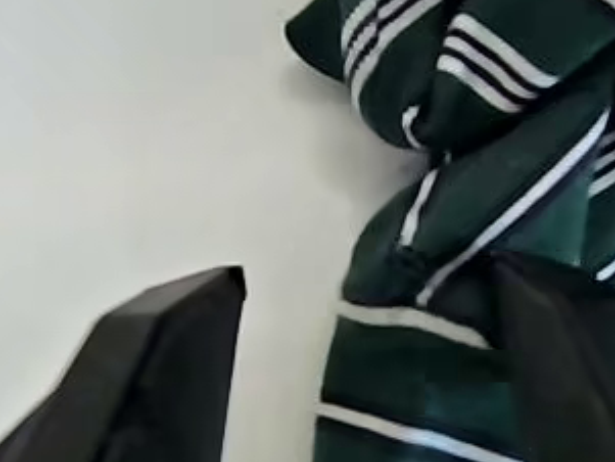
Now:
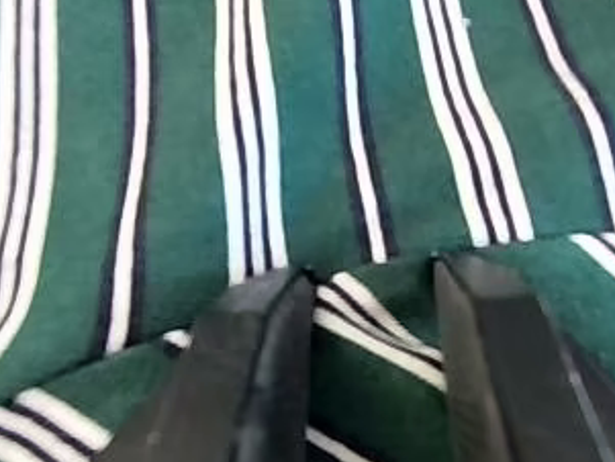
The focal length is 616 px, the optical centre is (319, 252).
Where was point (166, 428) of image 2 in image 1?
on the gripper
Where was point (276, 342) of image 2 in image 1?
on the gripper
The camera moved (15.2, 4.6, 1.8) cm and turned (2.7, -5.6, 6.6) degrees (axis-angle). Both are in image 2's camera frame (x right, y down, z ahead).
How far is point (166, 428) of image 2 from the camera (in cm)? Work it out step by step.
Same point in image 1: it moves with the camera, so can't triangulate
Depth by eye ~ 6.2 cm
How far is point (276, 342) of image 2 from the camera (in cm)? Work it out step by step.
Same point in image 1: it moves with the camera, so can't triangulate
Depth by eye ~ 7.5 cm
